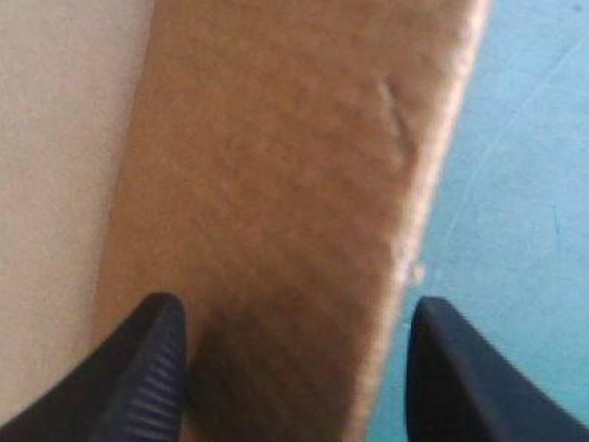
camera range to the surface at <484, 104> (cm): 18.6
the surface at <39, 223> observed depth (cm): 18.4
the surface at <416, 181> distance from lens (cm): 8.8
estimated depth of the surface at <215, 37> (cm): 13.7
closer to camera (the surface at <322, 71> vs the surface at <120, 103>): surface at <322, 71>
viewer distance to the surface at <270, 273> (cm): 11.3
